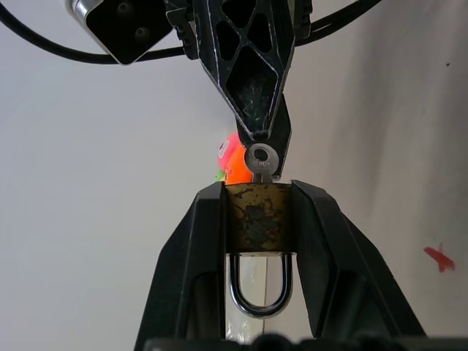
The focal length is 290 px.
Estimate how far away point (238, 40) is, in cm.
8.2
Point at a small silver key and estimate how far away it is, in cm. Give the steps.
Pixel: (262, 160)
Endpoints: (246, 163), (278, 163)
Span in the image = 278 − 246 = 32 px
Physical span ≈ 1.1 cm
Depth = focal length × physical span / span in the image = 290 × 1.1 / 32 = 10.0 cm
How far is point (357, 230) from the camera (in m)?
0.070
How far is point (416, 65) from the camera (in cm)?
16.8
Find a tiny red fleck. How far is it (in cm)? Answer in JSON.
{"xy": [446, 263], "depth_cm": 12.6}
